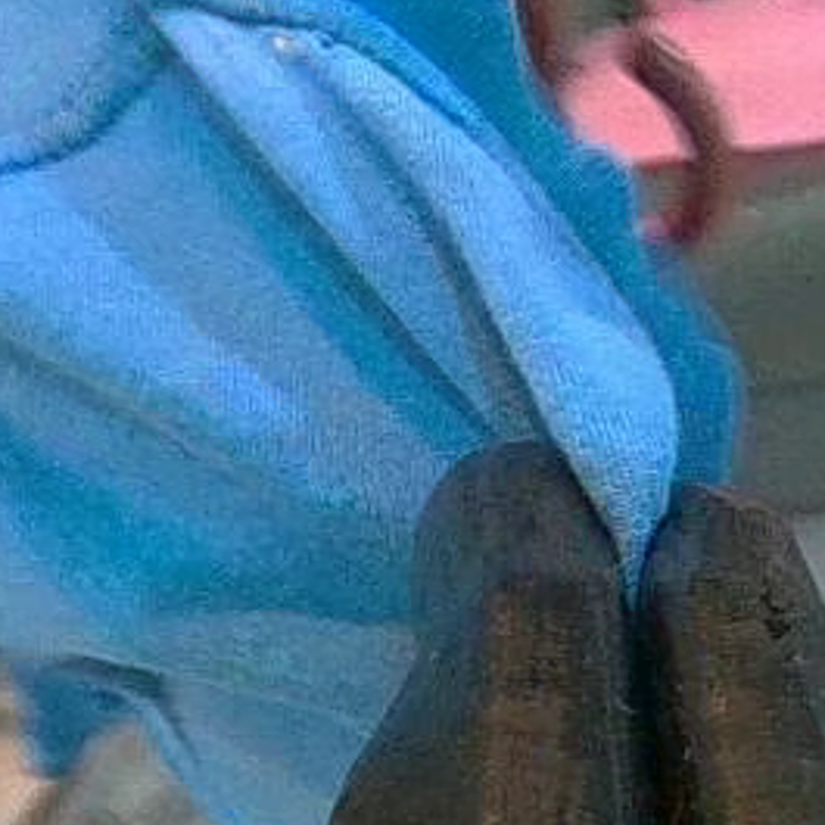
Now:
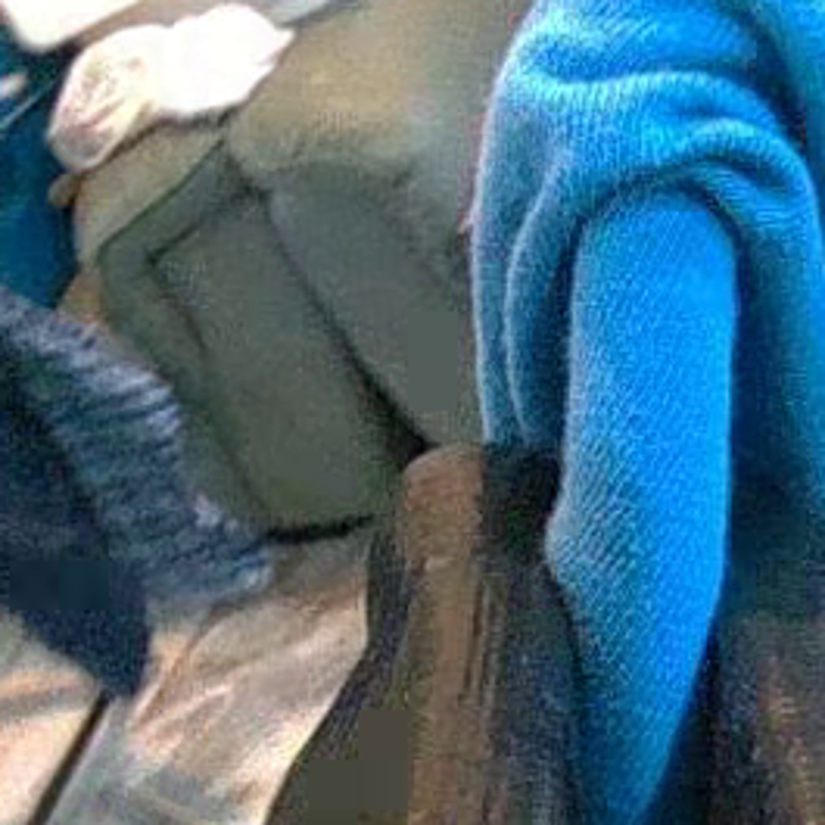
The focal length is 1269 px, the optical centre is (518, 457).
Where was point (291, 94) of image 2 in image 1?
hidden
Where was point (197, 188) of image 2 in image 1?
hidden
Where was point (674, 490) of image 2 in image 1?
moved
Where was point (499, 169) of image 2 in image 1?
moved
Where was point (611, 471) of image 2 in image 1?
moved
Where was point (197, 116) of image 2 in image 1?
hidden
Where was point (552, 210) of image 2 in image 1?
moved
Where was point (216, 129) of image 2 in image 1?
hidden
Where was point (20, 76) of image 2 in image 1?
hidden
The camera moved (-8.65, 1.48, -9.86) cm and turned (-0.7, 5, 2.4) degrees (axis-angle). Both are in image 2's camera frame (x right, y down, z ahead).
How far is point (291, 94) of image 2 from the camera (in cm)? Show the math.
Same point in image 1: hidden, so can't triangulate
Depth ≈ 113.4 cm
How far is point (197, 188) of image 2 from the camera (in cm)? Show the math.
Same point in image 1: hidden, so can't triangulate
Depth ≈ 118.3 cm
